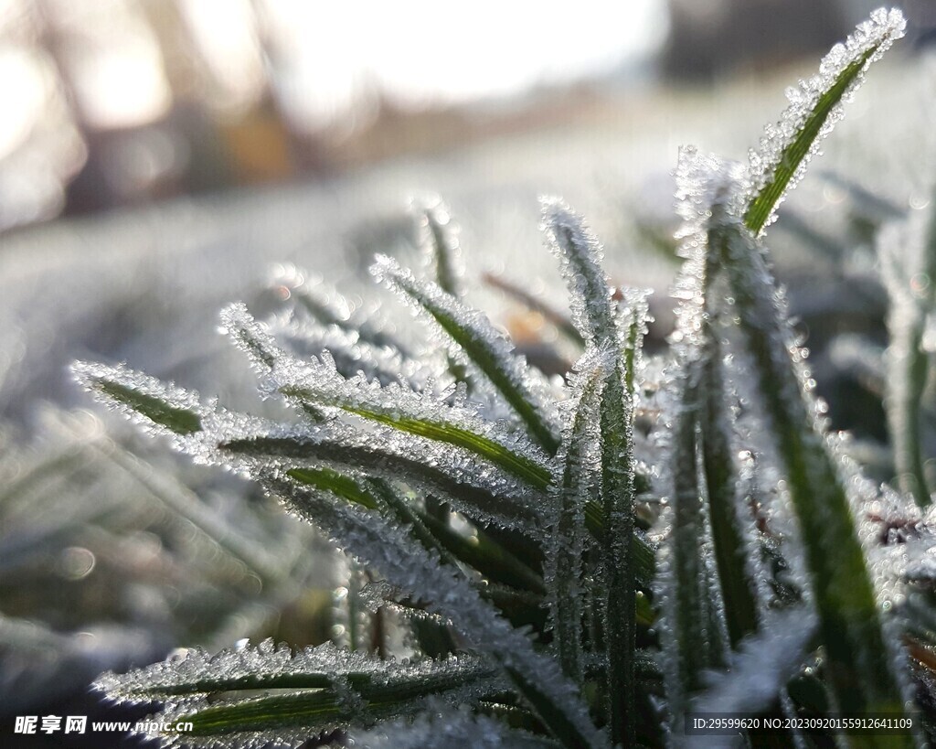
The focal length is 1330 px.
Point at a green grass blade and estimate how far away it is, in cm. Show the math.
Location: (614, 441)
Endpoints: (566, 205), (632, 741)
Size in the image = √((632 - 566)² + (741 - 205)²) = 540 px
Actual size ≈ 5.0 cm
Distance from the camera = focal length × actual size / size in the image = 1330 × 5.0 / 540 = 12.3 cm
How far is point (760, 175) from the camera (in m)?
0.123
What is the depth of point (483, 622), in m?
0.114
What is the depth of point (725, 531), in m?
0.112
